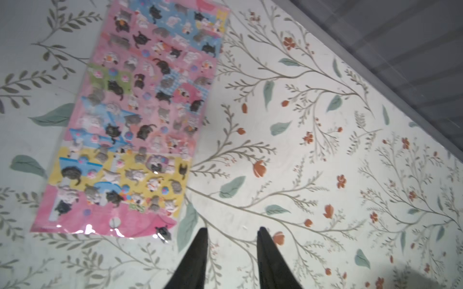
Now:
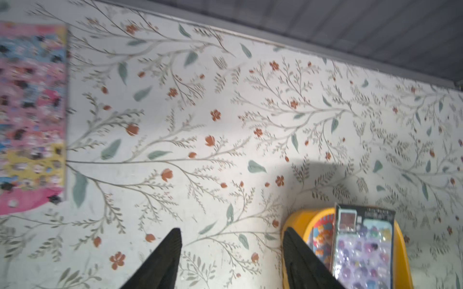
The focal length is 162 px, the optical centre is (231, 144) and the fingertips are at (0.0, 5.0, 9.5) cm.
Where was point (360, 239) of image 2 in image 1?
out of view
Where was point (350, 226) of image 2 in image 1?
out of view
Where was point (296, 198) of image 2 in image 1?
out of view
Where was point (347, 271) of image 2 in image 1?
out of view
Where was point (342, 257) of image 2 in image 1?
out of view
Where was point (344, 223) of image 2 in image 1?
out of view
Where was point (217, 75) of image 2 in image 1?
[353, 134]
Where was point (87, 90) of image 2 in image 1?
[227, 102]
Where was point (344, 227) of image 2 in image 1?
out of view
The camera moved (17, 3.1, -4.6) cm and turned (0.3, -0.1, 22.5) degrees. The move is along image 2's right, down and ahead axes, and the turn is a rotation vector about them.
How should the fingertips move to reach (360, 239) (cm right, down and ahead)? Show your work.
Same point in image 1: out of view, so can't triangulate
Depth: about 20.5 cm
Right of the camera: about 16.4 cm
Down from the camera: about 11.2 cm
From the fingertips = (right, down, depth) - fingertips = (16.4, 11.2, 20.5) - (0.0, 5.0, 9.5) = (16.4, 6.2, 11.0) cm
If I closed now, would that point be between the fingertips? no
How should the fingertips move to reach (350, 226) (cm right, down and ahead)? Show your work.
Same point in image 1: out of view, so can't triangulate
Depth: about 20.2 cm
Right of the camera: about 14.8 cm
Down from the camera: about 9.5 cm
From the fingertips = (right, down, depth) - fingertips = (14.8, 9.5, 20.2) - (0.0, 5.0, 9.5) = (14.8, 4.5, 10.7) cm
If I closed now, would that point be between the fingertips? no
